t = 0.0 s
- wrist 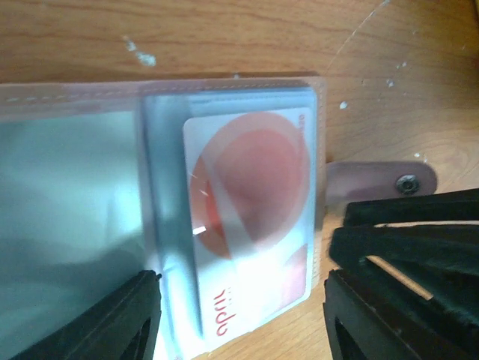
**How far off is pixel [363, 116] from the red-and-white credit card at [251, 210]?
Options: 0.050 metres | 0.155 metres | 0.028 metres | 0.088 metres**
0.088 metres

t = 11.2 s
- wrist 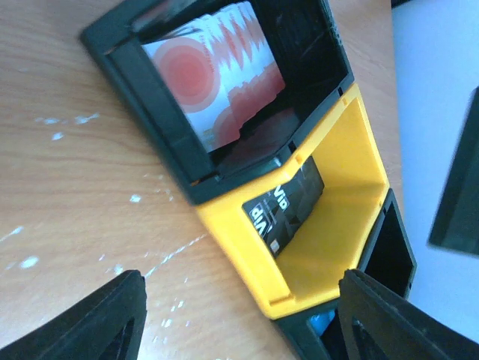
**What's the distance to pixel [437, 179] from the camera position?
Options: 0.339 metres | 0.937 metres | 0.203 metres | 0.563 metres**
0.563 metres

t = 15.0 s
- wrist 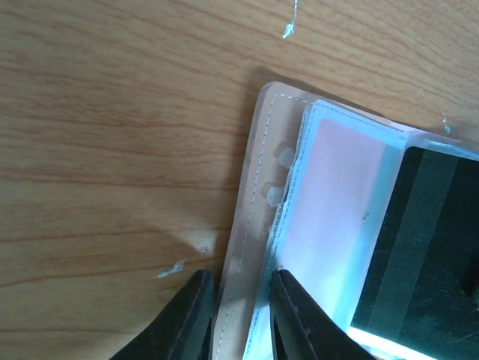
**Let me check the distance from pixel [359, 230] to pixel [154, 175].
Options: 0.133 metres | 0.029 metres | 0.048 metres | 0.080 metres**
0.080 metres

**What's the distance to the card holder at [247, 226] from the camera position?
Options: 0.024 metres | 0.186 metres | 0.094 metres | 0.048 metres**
0.094 metres

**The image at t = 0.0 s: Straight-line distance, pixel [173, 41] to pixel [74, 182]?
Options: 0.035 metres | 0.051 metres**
0.051 metres

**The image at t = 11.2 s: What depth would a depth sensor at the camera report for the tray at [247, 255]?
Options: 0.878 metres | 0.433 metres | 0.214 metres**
0.214 metres

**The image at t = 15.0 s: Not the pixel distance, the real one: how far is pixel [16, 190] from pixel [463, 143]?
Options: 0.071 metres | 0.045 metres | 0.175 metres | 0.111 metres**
0.175 metres

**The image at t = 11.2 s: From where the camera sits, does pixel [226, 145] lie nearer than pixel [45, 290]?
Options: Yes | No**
No

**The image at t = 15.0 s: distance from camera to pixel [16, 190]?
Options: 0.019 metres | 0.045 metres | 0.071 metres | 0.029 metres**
0.071 metres

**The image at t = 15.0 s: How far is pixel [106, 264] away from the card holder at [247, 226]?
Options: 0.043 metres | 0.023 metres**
0.043 metres

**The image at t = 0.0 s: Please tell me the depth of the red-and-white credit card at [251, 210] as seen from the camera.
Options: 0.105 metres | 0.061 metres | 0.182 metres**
0.105 metres

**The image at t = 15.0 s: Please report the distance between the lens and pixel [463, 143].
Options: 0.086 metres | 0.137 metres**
0.137 metres

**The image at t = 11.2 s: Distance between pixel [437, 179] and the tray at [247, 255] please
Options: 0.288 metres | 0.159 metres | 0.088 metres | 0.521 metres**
0.521 metres

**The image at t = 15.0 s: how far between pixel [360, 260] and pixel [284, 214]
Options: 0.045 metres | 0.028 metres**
0.045 metres

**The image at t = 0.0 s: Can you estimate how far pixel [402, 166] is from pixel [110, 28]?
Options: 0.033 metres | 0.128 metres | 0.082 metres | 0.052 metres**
0.128 metres

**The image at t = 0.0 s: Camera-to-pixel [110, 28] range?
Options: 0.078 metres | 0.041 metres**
0.078 metres

